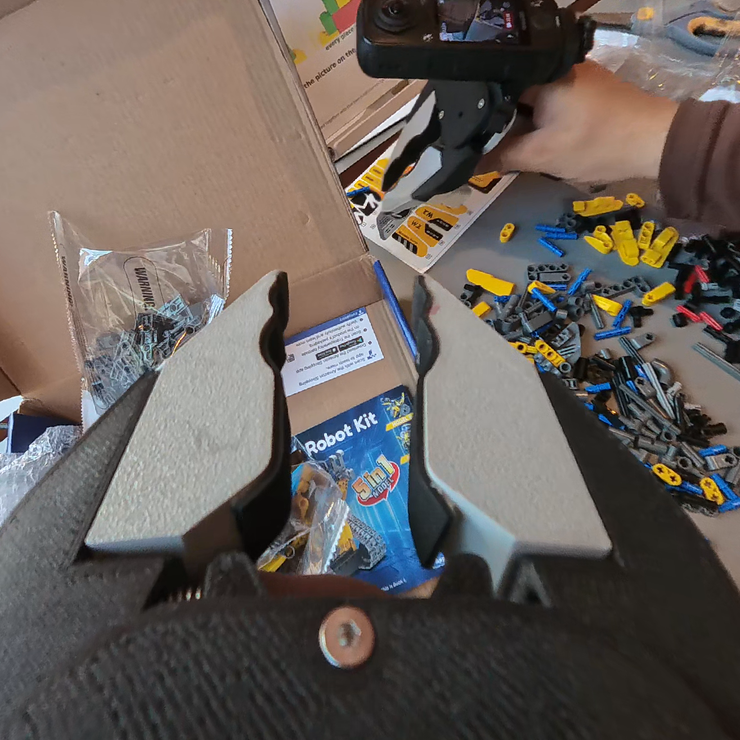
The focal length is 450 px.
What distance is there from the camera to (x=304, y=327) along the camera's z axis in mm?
388

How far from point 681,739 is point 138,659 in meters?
0.05

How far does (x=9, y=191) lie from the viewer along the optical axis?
0.29 meters

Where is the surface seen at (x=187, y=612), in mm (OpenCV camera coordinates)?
(-21, 27, 54)

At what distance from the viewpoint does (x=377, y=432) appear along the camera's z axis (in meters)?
0.35

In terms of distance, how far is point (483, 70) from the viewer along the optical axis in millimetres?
240

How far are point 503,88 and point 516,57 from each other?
22mm

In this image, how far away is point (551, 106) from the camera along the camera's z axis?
0.27 m

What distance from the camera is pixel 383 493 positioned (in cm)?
33.1

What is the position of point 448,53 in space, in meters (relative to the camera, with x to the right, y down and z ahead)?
(0.042, -0.172, 0.227)

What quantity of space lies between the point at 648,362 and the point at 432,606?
336mm

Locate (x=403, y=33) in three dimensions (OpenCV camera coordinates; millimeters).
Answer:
(18, -181, 223)

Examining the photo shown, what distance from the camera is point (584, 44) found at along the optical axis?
240 millimetres

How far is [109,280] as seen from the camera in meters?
0.28

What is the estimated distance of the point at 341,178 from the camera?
0.45 meters
